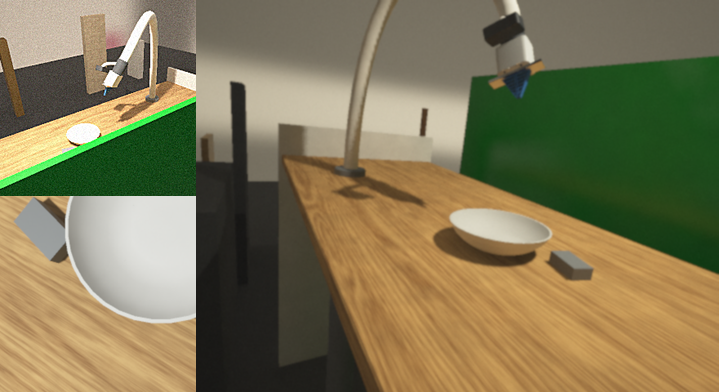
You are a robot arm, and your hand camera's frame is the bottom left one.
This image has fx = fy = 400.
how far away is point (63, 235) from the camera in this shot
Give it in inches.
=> 15.0 inches
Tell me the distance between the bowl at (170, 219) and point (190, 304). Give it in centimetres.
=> 8.2 centimetres
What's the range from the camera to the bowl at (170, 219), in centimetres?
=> 35.7 centimetres
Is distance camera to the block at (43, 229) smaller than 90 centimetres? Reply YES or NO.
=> YES
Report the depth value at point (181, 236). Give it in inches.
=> 13.8 inches
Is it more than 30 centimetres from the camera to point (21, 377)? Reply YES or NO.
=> YES
